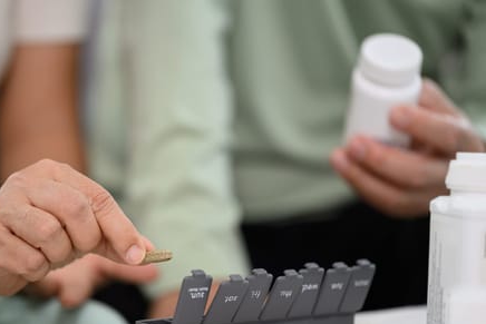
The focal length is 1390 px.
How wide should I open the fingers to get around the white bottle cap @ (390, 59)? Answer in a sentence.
My estimate is 4.5 cm.

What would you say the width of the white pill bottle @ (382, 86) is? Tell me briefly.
5.1 cm

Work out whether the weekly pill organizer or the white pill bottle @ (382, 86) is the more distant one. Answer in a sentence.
The white pill bottle is the more distant one.

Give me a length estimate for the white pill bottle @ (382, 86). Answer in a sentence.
It measures roughly 7.9 cm.

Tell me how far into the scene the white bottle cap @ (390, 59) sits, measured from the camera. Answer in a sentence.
I'd say 103.0 cm.

